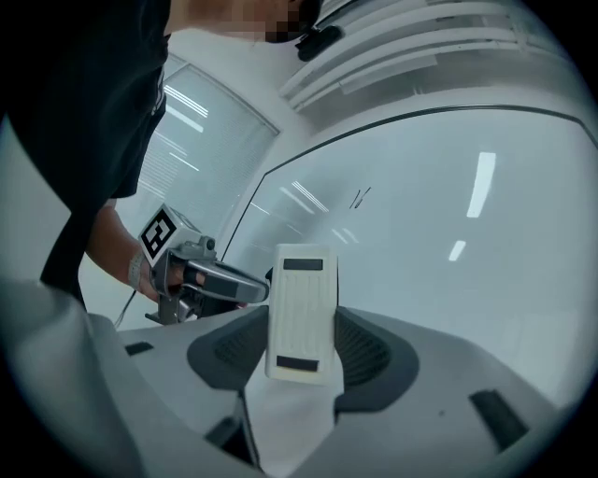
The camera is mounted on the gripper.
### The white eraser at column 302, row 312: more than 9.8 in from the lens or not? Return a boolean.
false

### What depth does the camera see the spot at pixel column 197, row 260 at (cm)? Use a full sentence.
Relative to the camera, the spot at pixel column 197, row 260 sits at a depth of 16.9 cm.

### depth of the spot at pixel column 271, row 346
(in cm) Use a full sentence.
Relative to the camera, the spot at pixel column 271, row 346 sits at a depth of 9.9 cm.

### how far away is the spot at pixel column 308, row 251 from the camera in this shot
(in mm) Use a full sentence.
The estimated depth of the spot at pixel column 308, row 251 from the camera is 123 mm.

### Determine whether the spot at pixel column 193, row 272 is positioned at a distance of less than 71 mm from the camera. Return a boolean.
false

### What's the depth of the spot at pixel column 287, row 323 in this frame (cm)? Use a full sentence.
The range from the camera to the spot at pixel column 287, row 323 is 10.4 cm.

